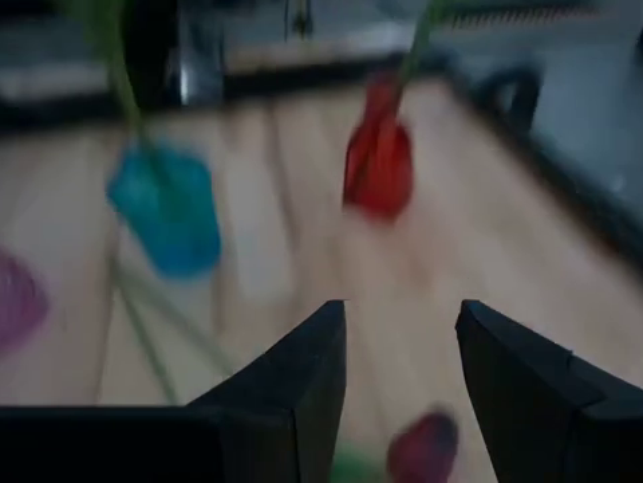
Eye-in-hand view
Work out how far the point at x=468, y=24 is from the camera's viewpoint. Round it.
296 centimeters

Pick the nearer of the point at x=103, y=279 and the point at x=572, y=129.
the point at x=103, y=279

Measured from the camera, is the point at x=239, y=247 farther than the point at x=188, y=197?
yes

Which of the two, the point at x=623, y=78 or the point at x=504, y=205, is further from the camera?
the point at x=623, y=78

Next, the distance between the point at x=623, y=78 and the point at x=504, y=205. Round it.
260 centimeters

